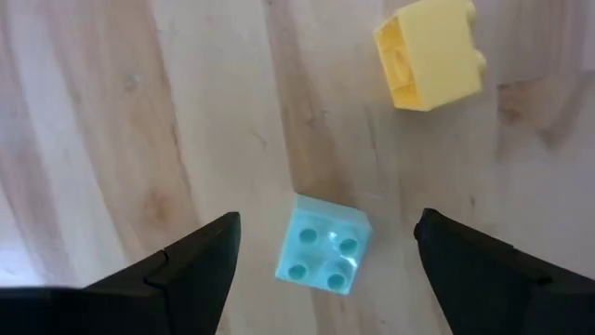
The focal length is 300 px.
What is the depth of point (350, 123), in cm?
12.7
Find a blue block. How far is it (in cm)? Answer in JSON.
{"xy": [329, 231], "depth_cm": 11.6}
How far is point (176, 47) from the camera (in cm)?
12.0
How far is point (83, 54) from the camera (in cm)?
12.1
